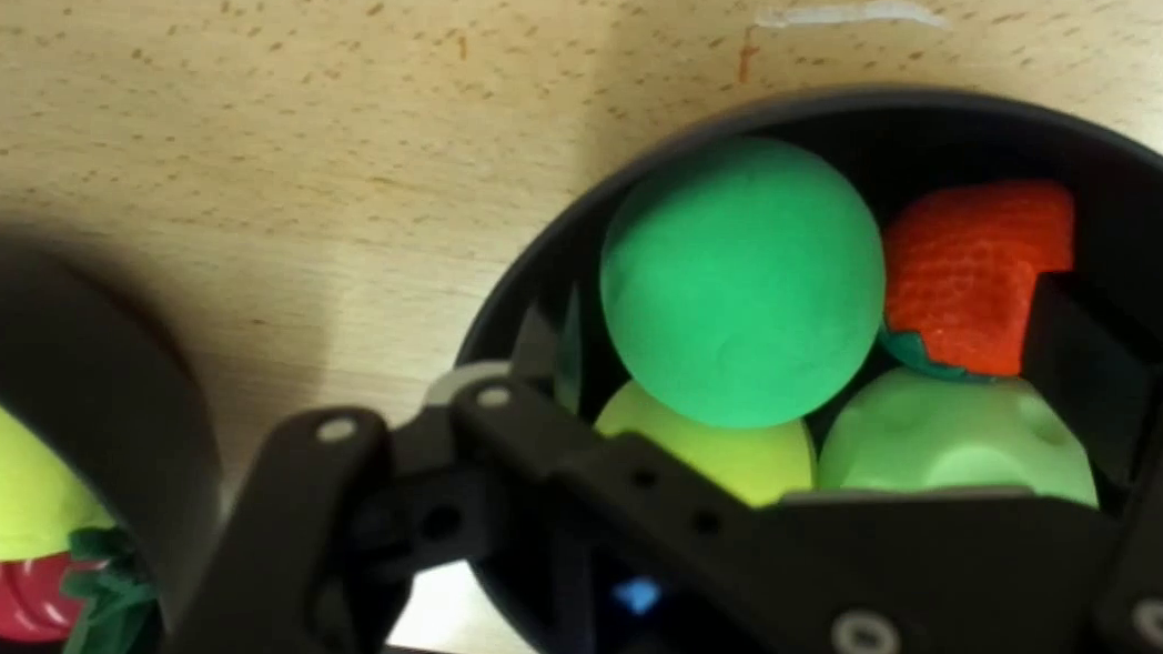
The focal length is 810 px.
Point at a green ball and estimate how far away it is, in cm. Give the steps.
Location: (741, 282)
Opposite edges: (617, 351), (875, 222)
Apparent span = √((875 − 617)² + (351 − 222)²) = 288 px
Physical span ≈ 6.0 cm
Depth = focal length × physical span / apparent span = 810 × 6.0 / 288 = 16.9 cm
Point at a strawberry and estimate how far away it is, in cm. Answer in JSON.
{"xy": [974, 271], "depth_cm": 17.4}
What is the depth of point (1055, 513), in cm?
9.2
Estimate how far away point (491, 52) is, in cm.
19.7
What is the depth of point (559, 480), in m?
0.09
